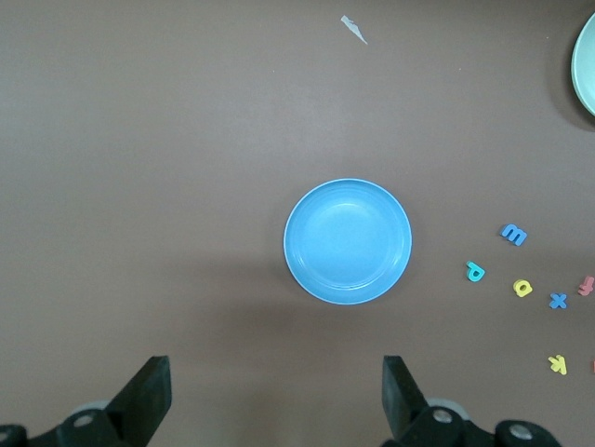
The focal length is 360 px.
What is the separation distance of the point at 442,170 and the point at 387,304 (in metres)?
0.23

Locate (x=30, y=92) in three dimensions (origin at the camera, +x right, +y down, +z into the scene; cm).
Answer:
(-41.5, -20.7, 54.9)

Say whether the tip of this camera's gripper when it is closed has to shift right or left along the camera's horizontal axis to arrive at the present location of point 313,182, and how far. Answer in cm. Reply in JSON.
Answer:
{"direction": "right", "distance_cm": 3.2}

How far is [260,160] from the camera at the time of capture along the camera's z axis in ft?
1.86

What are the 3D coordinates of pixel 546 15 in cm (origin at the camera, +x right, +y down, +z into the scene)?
(37.4, -32.3, 54.5)

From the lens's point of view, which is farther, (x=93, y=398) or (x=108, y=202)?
(x=93, y=398)

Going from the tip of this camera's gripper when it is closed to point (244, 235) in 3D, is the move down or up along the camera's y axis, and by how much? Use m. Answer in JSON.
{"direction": "up", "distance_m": 0.050}

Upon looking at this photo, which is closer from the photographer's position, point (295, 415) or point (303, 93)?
point (303, 93)

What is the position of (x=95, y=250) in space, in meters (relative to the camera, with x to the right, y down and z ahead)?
(-0.332, 0.038, 0.579)

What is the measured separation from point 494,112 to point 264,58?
0.37m

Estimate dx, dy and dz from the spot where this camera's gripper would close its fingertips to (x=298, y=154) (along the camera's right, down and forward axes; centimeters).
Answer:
(0.8, -17.7, 40.1)

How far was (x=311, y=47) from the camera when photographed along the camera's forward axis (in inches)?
21.51

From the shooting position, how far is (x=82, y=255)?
58.0 cm

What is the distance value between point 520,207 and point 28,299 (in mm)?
817

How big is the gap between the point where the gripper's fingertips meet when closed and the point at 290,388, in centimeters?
49.3

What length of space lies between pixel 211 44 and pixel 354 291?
442 millimetres

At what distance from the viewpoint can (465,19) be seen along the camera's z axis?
0.54 metres

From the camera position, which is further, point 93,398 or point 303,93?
point 93,398

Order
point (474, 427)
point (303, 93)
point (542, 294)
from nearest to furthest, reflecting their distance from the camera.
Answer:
point (474, 427) < point (303, 93) < point (542, 294)

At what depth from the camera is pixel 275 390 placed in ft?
2.00

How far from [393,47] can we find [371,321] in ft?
1.43

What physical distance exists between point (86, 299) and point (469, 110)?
0.69m

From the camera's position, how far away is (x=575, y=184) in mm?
576

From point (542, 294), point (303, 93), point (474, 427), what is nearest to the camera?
point (474, 427)

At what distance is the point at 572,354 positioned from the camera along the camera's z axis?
610mm

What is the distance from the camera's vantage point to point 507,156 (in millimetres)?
569

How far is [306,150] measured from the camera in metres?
0.56
